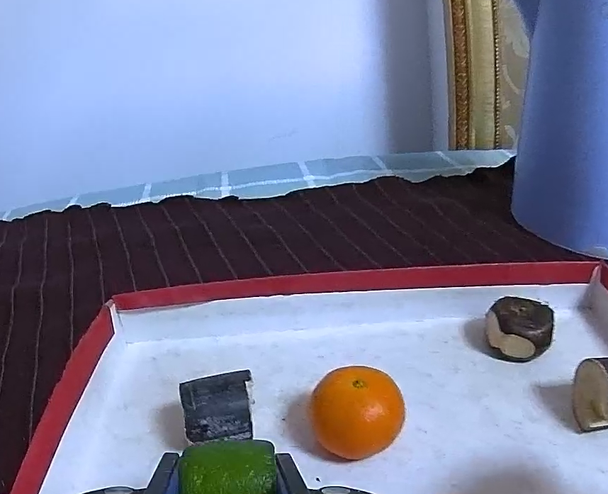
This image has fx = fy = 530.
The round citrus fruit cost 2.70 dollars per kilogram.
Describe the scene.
A shallow white box or tray with a red rim sits on a dark striped cloth, holding an orange citrus fruit and several dark-skinned cut pieces. A green object is at the gripper in the foreground. Behind are a pale wall, a blue object and a gold patterned frame or furniture edge.

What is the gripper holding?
A rounded green object

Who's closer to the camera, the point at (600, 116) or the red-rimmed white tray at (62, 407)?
the red-rimmed white tray

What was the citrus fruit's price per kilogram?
2.70 dollars

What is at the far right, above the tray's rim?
A smooth blue object, partly in view

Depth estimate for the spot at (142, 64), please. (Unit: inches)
31.0 in

